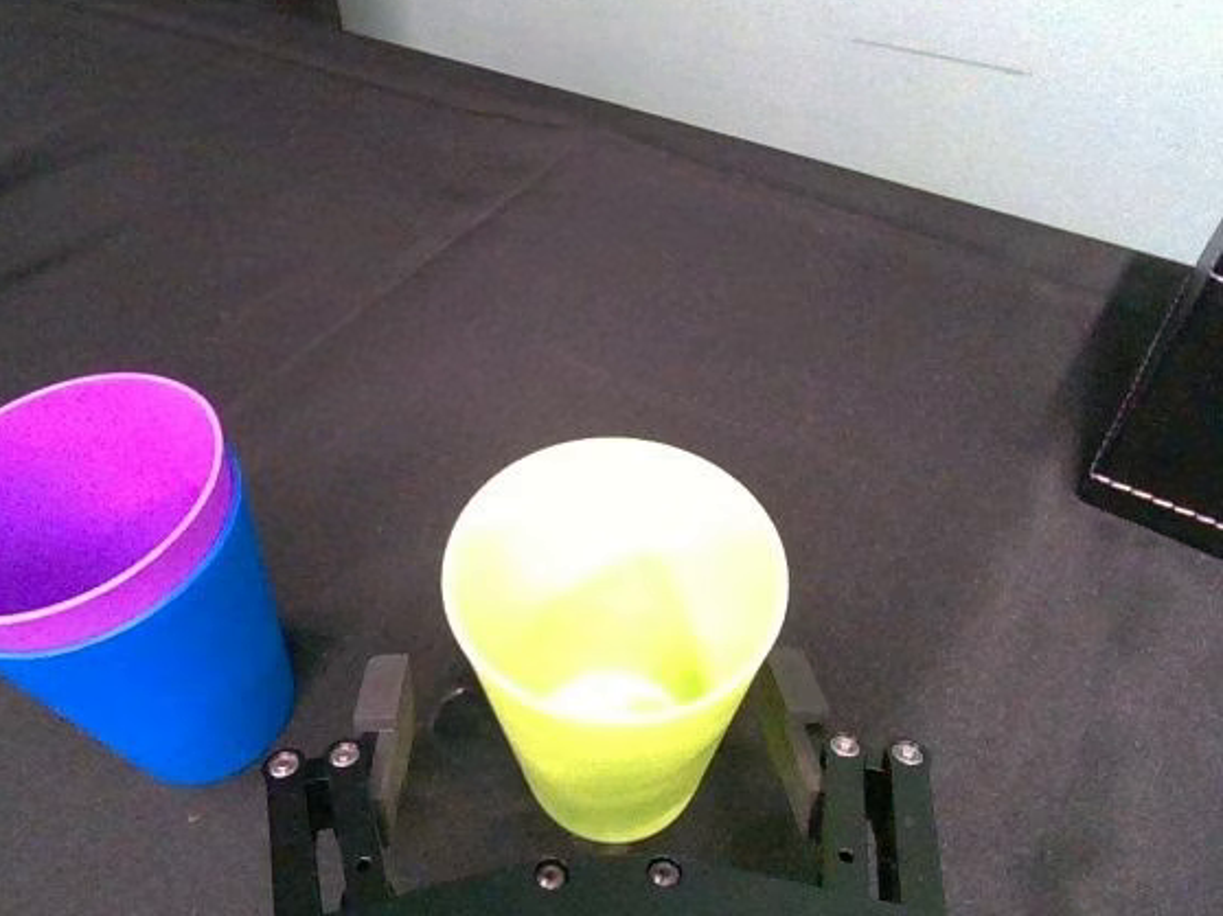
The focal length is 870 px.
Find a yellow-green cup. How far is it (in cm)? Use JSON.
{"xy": [616, 577], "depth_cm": 20.1}
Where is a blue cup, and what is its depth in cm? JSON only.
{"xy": [183, 691], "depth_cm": 18.2}
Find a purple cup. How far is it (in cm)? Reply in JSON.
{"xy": [75, 505], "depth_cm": 20.1}
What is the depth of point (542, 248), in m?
0.380
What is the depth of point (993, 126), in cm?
60.7
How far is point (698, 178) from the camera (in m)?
0.414
